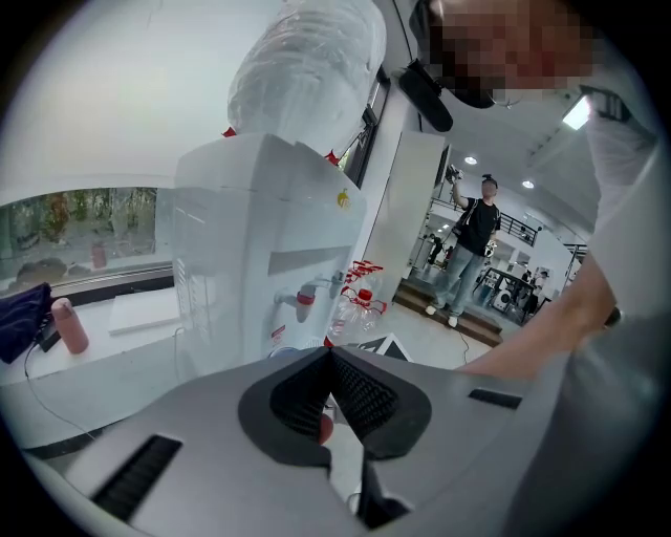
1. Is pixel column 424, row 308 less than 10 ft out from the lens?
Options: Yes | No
Yes
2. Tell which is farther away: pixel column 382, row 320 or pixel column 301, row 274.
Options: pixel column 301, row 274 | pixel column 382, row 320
pixel column 382, row 320
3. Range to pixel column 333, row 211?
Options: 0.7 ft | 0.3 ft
0.7 ft
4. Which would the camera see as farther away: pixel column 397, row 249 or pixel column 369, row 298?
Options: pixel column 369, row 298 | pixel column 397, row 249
pixel column 397, row 249
